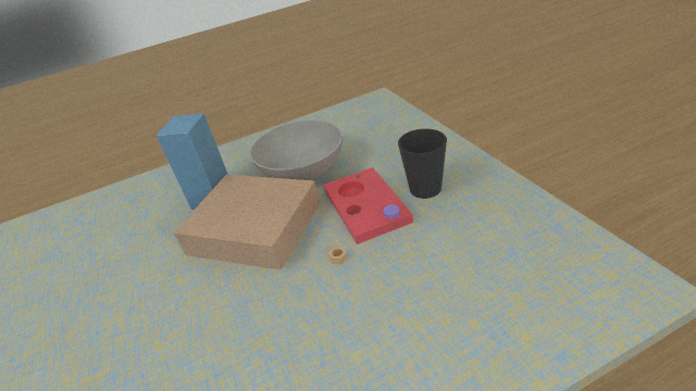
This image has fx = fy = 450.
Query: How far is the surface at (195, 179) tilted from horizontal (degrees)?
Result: Around 90°.
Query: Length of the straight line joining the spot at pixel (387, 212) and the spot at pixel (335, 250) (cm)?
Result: Around 10.9 centimetres.
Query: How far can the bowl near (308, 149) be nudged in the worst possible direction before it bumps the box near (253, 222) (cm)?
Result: Around 1.0 centimetres.
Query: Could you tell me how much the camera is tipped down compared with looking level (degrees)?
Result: Around 37°.
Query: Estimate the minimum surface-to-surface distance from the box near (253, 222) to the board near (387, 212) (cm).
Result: Around 1.9 centimetres.
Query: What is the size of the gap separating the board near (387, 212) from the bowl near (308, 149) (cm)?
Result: Around 2.5 centimetres.
